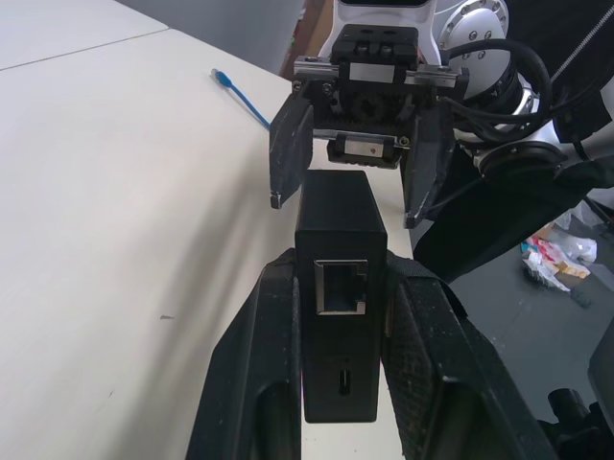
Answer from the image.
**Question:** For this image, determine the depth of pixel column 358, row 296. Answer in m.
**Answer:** It's about 0.082m away.

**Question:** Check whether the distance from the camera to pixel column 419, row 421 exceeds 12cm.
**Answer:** no

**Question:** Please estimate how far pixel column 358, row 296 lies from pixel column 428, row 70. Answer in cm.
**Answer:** Around 11.7cm.

